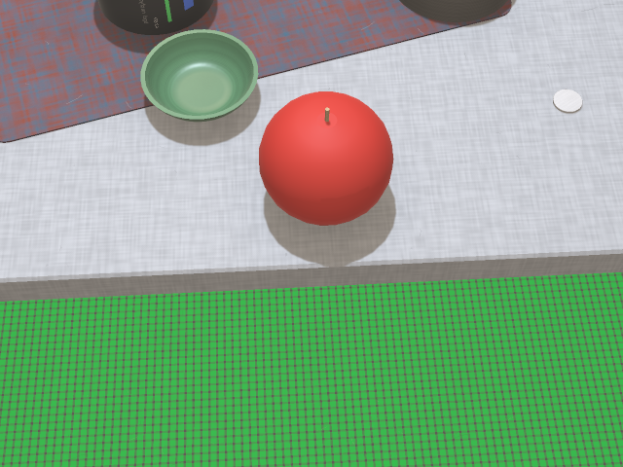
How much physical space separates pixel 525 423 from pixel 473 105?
0.771 metres

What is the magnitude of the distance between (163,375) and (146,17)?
78.0cm

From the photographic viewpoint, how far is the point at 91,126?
0.676 meters

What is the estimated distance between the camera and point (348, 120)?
23.03 inches

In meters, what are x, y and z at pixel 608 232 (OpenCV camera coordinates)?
(0.190, -0.001, 0.634)

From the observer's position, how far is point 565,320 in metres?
1.435

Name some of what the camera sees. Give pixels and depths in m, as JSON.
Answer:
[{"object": "coin", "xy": [568, 101], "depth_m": 0.687}]

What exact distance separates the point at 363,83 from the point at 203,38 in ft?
0.381

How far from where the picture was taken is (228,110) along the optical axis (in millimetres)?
656

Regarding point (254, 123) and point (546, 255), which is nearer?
point (546, 255)

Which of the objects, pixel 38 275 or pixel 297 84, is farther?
pixel 297 84

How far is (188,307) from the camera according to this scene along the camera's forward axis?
56.83 inches

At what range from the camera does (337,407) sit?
1.364 meters

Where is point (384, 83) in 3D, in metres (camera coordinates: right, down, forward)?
(0.052, -0.106, 0.698)

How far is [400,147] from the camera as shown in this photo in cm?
66.8

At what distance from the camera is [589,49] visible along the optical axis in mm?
715

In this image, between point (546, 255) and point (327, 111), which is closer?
point (327, 111)

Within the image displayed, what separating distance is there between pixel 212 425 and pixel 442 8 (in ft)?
2.609
